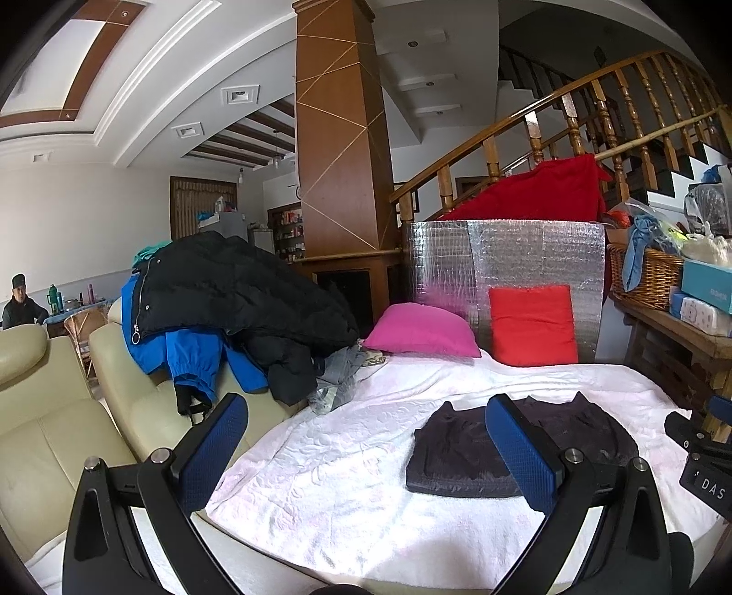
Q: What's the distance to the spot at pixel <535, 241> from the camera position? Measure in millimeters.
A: 1073 millimetres
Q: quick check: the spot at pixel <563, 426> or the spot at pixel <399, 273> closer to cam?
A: the spot at pixel <563, 426>
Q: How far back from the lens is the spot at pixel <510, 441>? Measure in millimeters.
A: 88 millimetres
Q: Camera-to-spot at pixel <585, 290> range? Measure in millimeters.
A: 1003 millimetres
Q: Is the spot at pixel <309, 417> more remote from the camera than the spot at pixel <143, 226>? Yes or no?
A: no
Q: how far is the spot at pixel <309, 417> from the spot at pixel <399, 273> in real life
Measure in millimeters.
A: 844 millimetres
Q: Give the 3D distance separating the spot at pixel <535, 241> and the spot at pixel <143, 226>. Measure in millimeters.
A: 4556 millimetres
